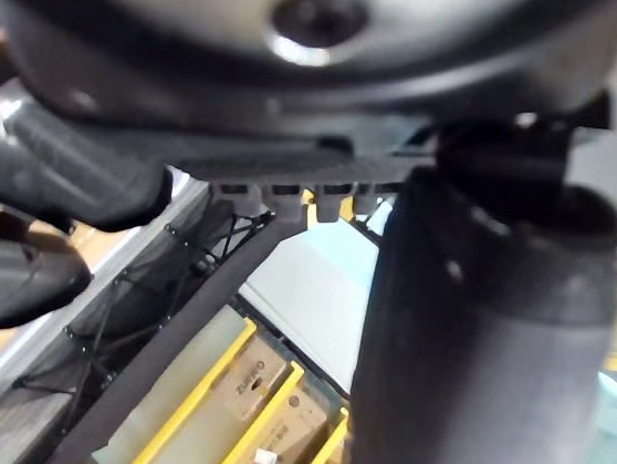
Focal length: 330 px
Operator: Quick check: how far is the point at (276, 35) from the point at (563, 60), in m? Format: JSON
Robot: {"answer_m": 0.037}
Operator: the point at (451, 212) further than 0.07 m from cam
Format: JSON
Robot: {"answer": false}
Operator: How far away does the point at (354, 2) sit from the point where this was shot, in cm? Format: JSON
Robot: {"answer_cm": 4.1}
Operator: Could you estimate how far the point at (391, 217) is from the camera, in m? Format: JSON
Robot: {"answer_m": 0.056}
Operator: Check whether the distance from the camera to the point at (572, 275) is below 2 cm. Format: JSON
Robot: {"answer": false}
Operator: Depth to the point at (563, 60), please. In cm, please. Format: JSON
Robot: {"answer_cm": 4.4}
